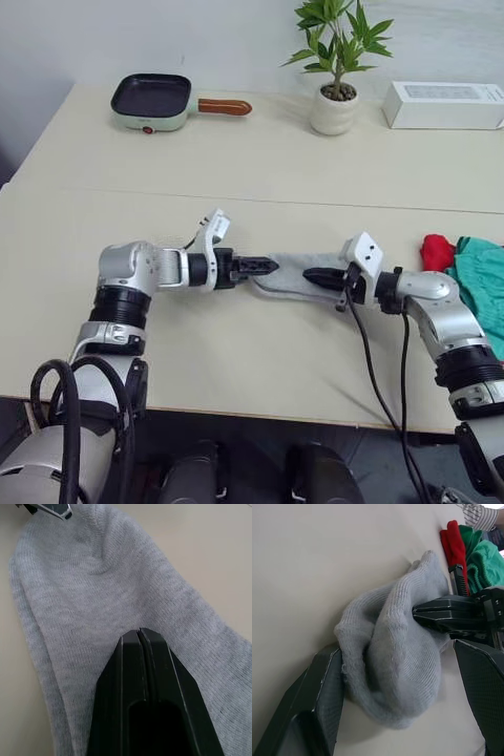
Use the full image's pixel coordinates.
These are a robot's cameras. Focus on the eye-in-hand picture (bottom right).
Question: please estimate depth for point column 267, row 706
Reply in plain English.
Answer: Around 2.8 in.

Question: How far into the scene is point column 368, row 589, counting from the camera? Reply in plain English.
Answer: Roughly 4.9 in.

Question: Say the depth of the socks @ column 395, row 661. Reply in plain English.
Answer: 3.2 in.

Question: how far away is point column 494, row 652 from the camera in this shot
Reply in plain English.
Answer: 3.0 in from the camera.

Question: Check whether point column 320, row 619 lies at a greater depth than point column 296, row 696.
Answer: Yep.

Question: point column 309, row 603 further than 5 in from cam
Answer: Nope.

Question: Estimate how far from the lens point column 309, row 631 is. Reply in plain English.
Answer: 3.4 in.

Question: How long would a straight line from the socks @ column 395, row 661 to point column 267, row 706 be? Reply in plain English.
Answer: Somewhere around 1.9 in.

